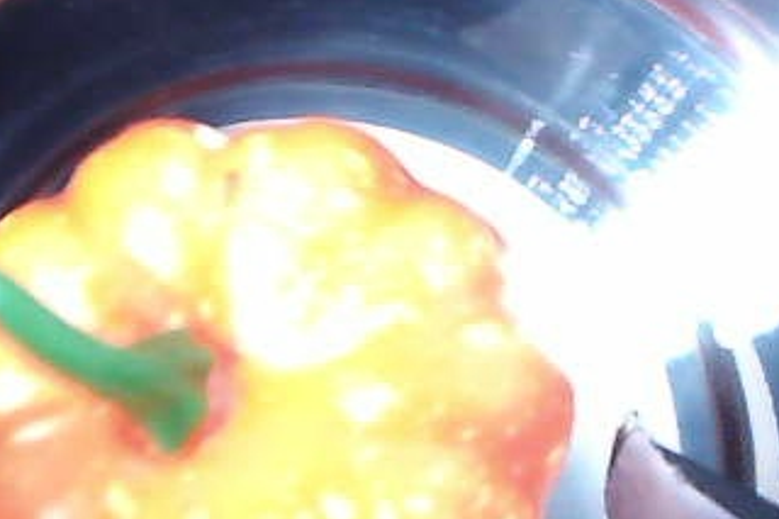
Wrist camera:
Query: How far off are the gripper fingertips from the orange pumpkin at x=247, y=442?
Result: 21 millimetres.
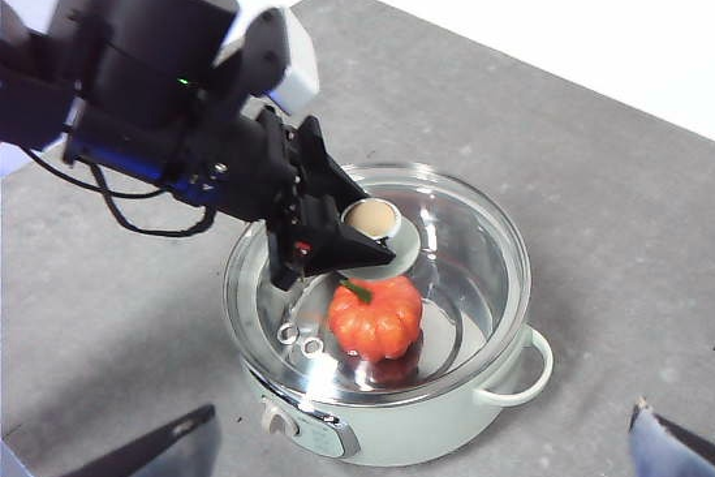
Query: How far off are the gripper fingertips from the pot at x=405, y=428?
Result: 305 millimetres.
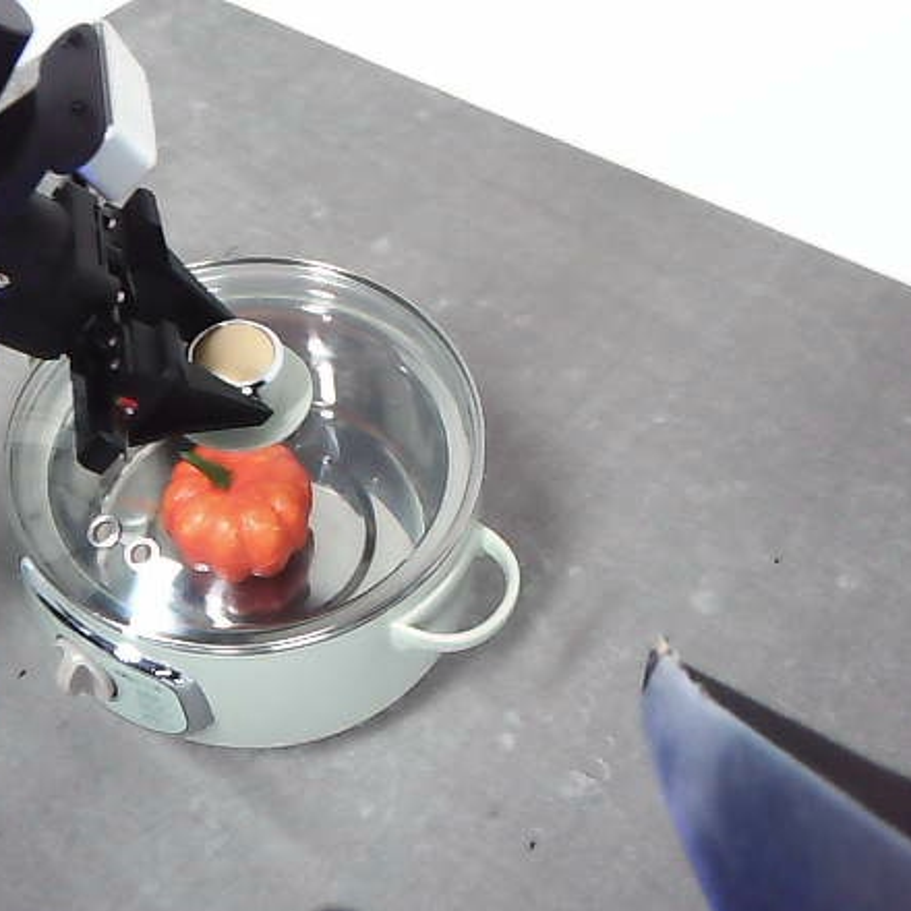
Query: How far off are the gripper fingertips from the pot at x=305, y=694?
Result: 316 millimetres.
